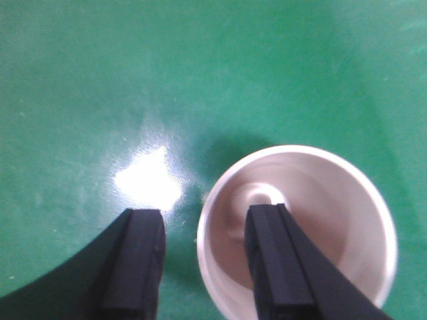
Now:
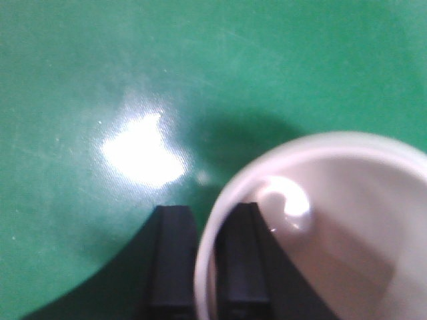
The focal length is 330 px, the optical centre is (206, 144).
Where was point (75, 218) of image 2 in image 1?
[103, 214]
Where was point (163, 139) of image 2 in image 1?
[172, 152]
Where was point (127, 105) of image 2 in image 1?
[145, 125]
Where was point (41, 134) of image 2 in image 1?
[79, 148]
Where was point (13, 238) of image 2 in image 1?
[54, 230]
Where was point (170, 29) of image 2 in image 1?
[178, 68]
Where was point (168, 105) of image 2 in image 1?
[177, 125]
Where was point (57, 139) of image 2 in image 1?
[91, 152]
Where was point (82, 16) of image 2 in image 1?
[112, 60]
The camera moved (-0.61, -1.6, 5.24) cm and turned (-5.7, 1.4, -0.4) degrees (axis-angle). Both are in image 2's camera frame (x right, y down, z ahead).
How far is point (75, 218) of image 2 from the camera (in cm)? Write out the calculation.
Match in image 1: (103, 214)
Lens distortion: small
Without the rotation = (103, 214) rotated by (5.7, -1.4, 0.4) degrees = (95, 180)
Shift in y = 180 − 218 = -38 px
Pixels from centre = 180 − 144 = 36 px
Depth = (focal length × move down − pixels from centre × move ahead) / shift = (330 × (-1.6) − 36 × 5.24) / (-38) = (-528 − 188.64) / (-38) = -716.64 / (-38) = 18.9 cm
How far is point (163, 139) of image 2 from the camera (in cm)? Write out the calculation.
Match in image 1: (172, 152)
Lens distortion: small
Without the rotation = (172, 152) rotated by (5.7, -1.4, 0.4) degrees = (164, 119)
Shift in y = 119 − 139 = -20 px
Pixels from centre = 119 − 144 = -25 px
Depth = (focal length × move down − pixels from centre × move ahead) / shift = (330 × (-1.6) − (-25) × 5.24) / (-20) = (-528 − (-131)) / (-20) = -397 / (-20) = 19.9 cm
